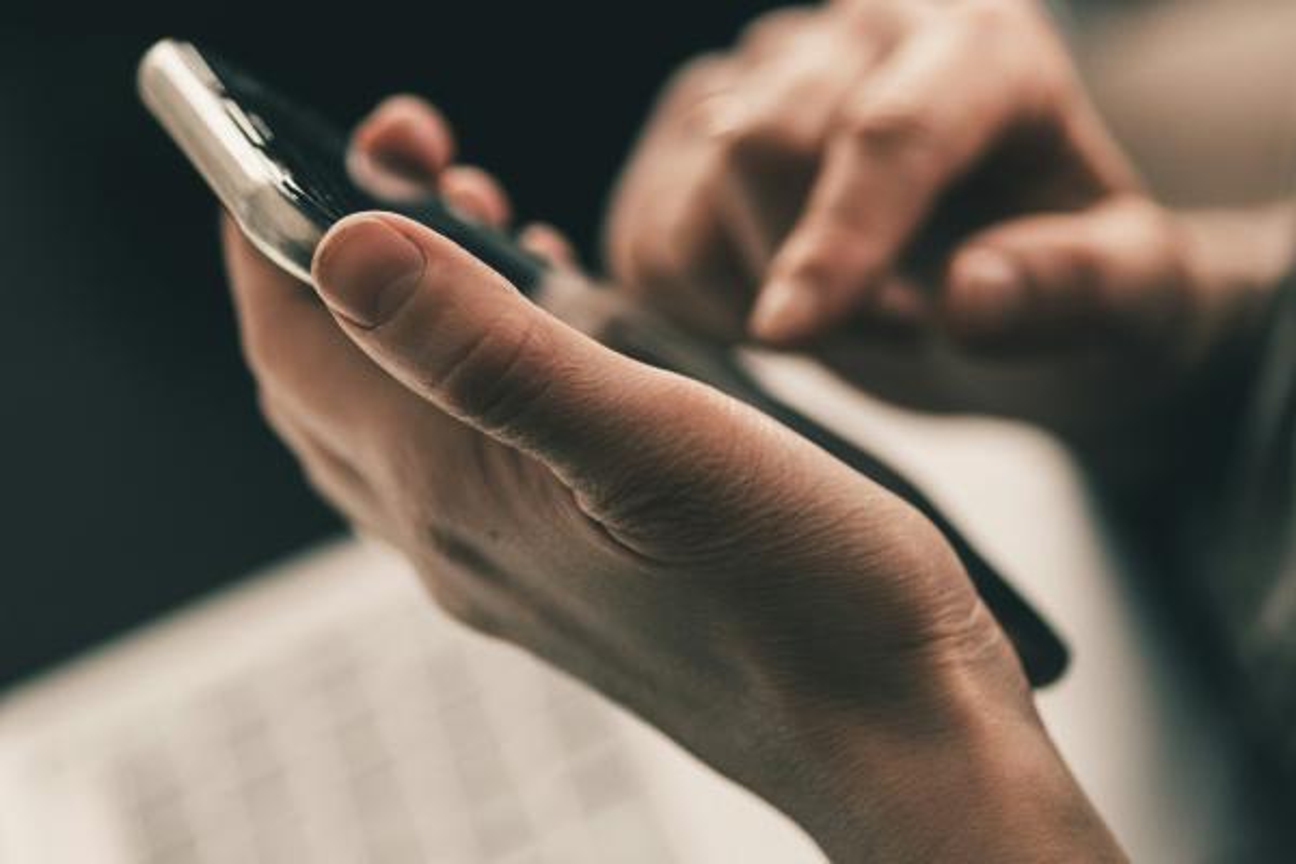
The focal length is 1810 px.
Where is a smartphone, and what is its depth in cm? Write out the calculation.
Pixel: (320, 189)
Opposite edges: (139, 72), (1065, 649)
Apparent size = sqrt((1065 - 139)^2 + (649 - 72)^2) = 1091 px
Physical size ≈ 13.5 cm
Depth = focal length * physical size / apparent size = 1810 * 13.5 / 1091 = 22.4 cm
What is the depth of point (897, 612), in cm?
22.0
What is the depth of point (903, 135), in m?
0.32
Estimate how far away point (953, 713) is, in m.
0.22
